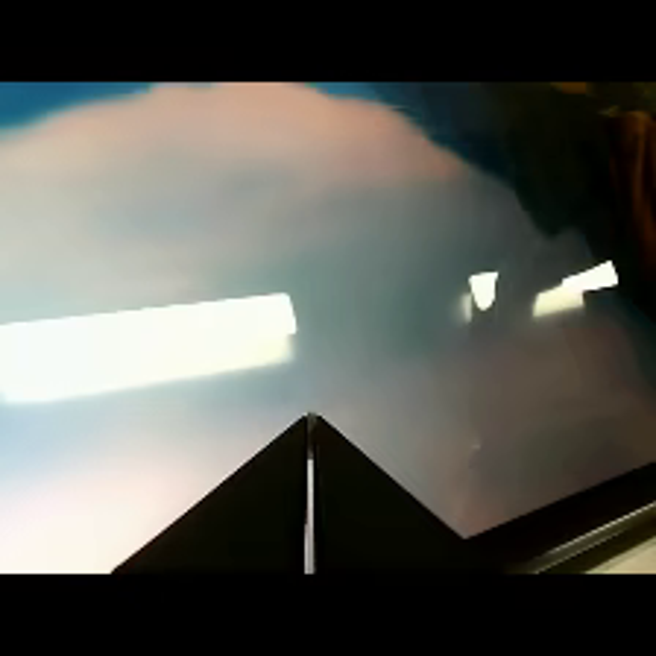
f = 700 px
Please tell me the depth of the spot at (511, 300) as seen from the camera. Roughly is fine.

roughly 65 cm

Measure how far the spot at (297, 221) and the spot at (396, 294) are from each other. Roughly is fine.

roughly 11 cm

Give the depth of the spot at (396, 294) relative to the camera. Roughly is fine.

roughly 59 cm

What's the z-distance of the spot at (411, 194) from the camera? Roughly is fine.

roughly 63 cm

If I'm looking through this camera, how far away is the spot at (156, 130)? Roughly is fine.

roughly 53 cm

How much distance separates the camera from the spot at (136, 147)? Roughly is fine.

roughly 52 cm

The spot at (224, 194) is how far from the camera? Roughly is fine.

roughly 54 cm

